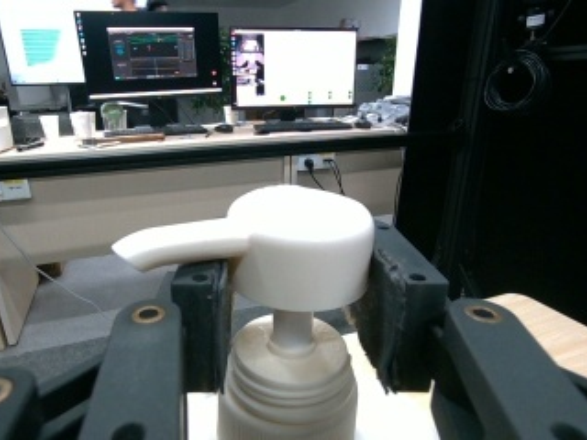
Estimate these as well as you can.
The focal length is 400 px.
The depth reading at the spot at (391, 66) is 4.7 metres.
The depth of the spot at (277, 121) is 1.8 metres.
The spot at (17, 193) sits 1.3 metres from the camera.
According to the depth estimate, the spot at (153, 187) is 1.5 metres from the camera.
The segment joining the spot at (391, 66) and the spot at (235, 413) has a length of 5.1 metres.
